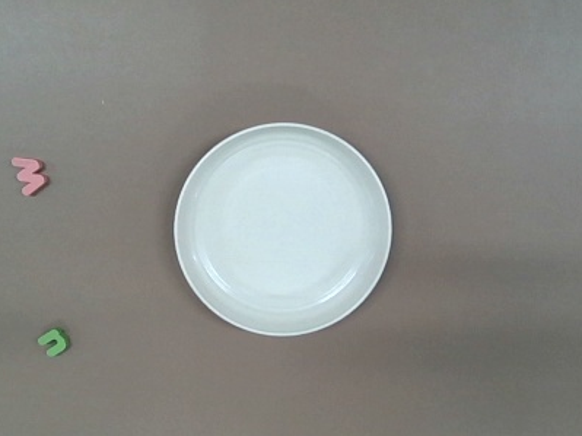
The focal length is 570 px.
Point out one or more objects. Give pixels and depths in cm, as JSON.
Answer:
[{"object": "beige plate", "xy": [285, 229], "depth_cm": 53.7}]

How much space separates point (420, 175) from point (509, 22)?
15.5cm

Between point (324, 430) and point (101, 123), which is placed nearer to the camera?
point (101, 123)

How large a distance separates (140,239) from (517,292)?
0.37 meters

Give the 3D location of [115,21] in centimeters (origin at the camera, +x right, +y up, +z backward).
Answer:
(-15.6, 17.4, -50.7)

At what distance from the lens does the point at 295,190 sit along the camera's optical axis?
1.739 feet

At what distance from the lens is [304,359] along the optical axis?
563 millimetres

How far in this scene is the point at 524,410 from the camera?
0.58m

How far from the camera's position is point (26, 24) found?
504mm

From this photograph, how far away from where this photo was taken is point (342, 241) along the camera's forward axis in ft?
1.77

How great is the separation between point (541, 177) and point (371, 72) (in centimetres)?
19.0

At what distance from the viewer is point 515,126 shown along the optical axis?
1.749ft

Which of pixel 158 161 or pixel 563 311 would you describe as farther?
pixel 563 311

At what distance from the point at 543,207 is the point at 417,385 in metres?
0.21

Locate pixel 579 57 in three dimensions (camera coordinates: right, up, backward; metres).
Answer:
(0.261, 0.145, -0.525)

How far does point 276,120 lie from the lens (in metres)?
0.53

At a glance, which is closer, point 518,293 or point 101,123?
point 101,123

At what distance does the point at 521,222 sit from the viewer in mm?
547
